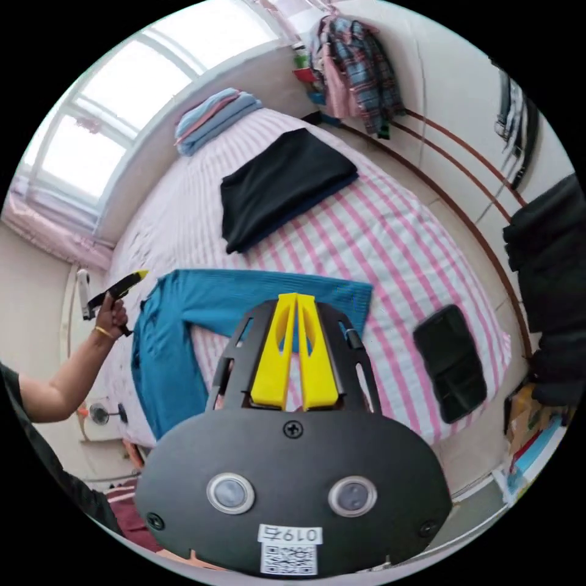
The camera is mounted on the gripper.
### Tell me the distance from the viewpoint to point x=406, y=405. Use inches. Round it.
7 inches.

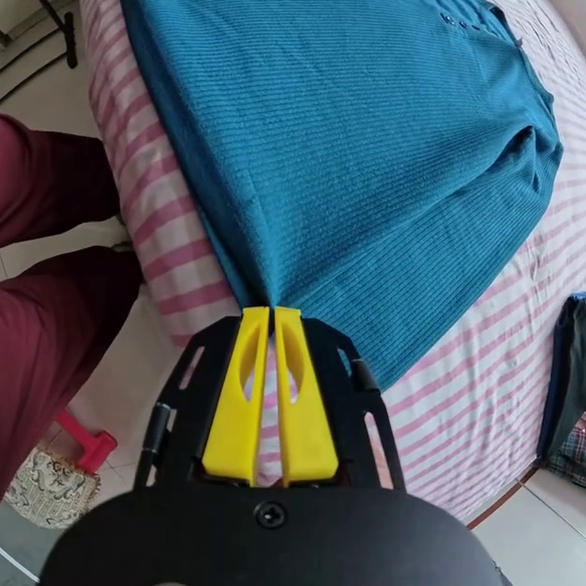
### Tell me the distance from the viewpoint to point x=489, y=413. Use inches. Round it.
11 inches.

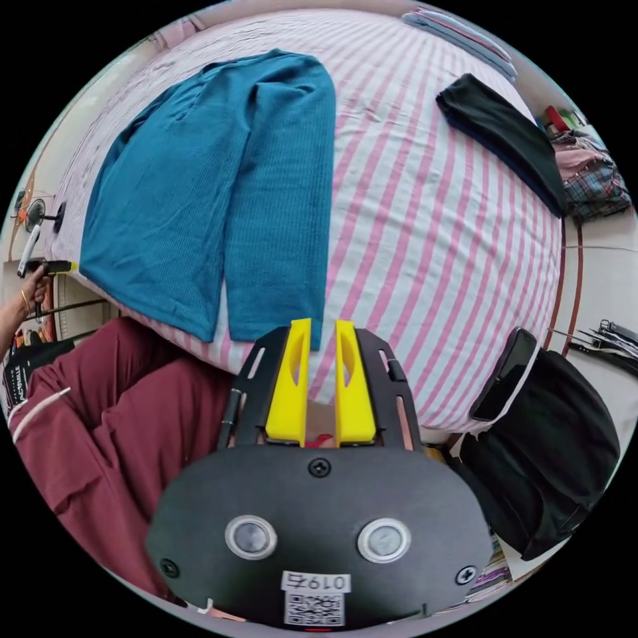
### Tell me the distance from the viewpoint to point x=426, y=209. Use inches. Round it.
7 inches.

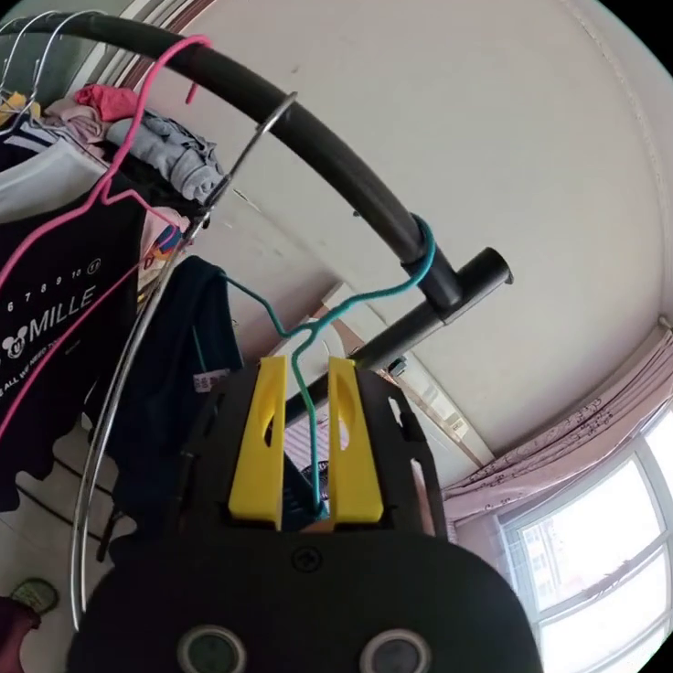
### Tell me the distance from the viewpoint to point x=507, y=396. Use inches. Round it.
56 inches.

